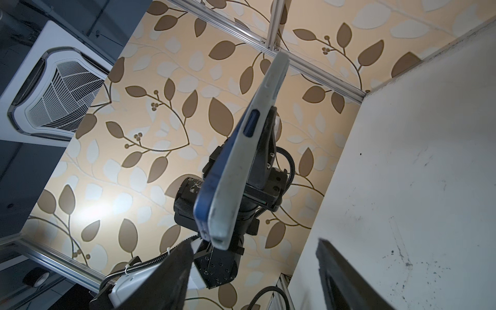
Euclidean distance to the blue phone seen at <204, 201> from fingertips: 4.1 cm
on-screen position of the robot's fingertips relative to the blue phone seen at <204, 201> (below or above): below
